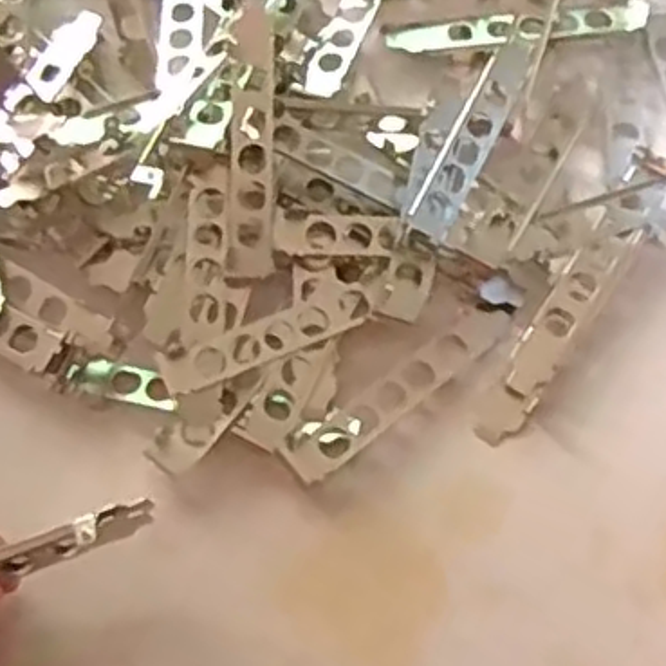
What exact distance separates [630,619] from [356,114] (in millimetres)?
240

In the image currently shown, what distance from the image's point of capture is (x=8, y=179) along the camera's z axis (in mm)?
435

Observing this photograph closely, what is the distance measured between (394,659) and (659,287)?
0.627 ft

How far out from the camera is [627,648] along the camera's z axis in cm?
41.2

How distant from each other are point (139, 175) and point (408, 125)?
5.23 inches

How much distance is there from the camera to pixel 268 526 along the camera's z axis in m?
0.423

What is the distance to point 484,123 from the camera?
458mm

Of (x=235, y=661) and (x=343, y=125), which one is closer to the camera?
(x=235, y=661)

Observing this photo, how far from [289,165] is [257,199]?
20 mm

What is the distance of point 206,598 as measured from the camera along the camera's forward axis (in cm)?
41.6

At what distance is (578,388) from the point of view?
0.443 m

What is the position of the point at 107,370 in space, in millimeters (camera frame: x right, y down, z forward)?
(-98, 15, 447)

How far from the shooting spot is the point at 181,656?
41.4 centimetres

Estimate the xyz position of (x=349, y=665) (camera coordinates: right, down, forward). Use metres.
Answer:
(0.006, 0.126, 0.412)

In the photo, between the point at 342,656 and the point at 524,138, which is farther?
the point at 524,138

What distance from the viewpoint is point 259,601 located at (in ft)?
1.368

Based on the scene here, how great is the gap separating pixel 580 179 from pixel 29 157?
24.7 cm

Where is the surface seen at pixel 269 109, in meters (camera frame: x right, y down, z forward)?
(-0.027, -0.096, 0.432)

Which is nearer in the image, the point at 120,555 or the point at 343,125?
the point at 120,555

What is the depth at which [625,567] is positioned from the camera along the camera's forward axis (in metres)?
0.422

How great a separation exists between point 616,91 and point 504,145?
6.5cm
